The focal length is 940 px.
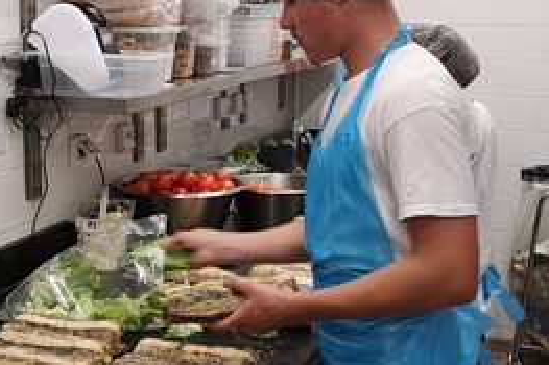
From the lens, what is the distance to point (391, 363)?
1920 mm

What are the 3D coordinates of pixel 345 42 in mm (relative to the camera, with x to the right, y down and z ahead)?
(142, -284, 1970)

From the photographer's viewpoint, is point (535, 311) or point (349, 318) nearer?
point (349, 318)

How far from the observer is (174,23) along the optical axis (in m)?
2.67

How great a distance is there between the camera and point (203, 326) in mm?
2121

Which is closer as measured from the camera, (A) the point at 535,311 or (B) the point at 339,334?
(B) the point at 339,334

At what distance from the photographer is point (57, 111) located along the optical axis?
100 inches

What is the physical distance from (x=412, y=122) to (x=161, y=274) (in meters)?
0.87

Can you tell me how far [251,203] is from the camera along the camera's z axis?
10.5ft

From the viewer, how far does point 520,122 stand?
15.3 ft

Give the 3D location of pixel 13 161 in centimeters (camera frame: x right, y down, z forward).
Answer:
(-69, -6, 244)

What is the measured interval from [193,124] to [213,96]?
0.21 metres

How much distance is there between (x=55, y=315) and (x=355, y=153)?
795 millimetres

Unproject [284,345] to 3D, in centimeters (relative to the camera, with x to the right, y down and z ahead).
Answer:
(2, 36, 208)

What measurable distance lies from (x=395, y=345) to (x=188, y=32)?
1285 mm

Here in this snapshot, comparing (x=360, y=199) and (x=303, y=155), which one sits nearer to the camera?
(x=360, y=199)

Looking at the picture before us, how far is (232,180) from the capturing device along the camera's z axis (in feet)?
10.5

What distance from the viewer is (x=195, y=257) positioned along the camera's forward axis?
2.28 m

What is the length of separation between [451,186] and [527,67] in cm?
306

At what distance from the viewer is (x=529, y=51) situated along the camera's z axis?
15.0 feet

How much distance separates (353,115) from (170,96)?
2.57ft
